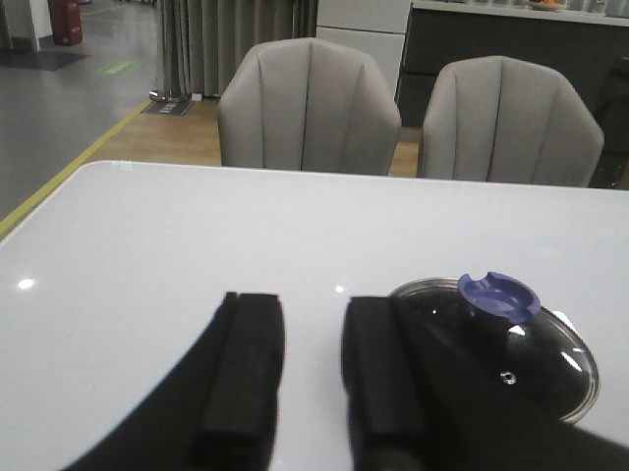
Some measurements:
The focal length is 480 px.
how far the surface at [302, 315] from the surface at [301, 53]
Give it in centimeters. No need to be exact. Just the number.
95

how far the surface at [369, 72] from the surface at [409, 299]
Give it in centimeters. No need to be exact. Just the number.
96

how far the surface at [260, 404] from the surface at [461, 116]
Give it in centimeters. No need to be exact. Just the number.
132

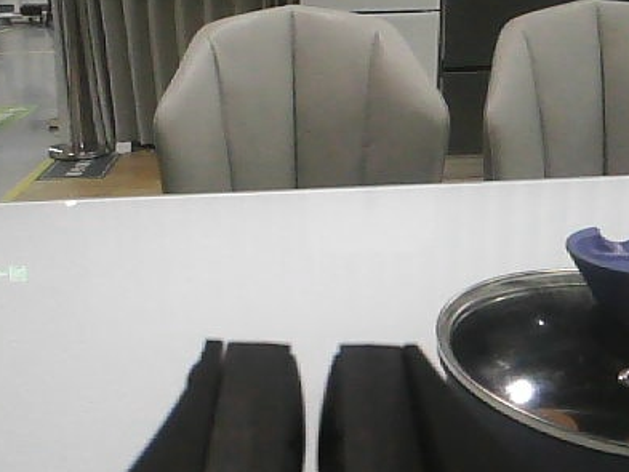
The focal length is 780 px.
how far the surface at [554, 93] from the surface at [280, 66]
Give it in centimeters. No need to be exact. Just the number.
46

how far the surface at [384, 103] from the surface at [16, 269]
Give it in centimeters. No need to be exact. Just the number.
75

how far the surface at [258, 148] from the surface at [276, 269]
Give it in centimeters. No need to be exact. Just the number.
67

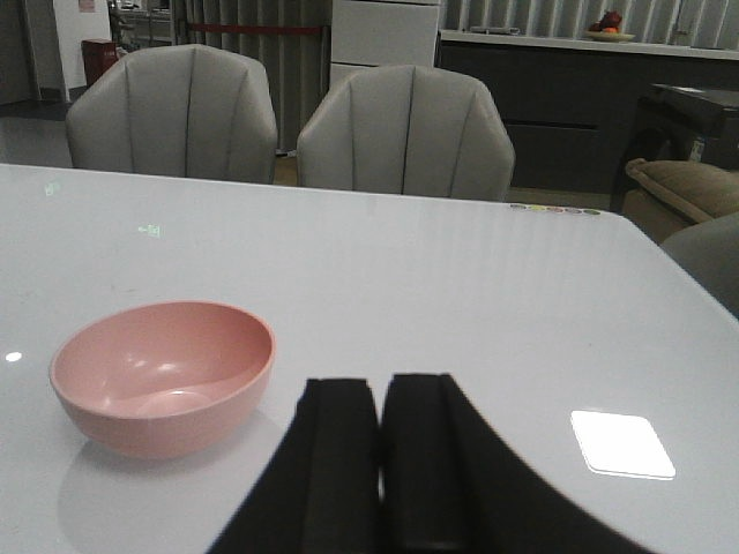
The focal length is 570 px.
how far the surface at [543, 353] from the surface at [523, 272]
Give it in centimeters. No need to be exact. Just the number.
17

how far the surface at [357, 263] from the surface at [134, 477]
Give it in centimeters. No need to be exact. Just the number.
36

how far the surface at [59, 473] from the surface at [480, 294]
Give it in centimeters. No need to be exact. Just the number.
41

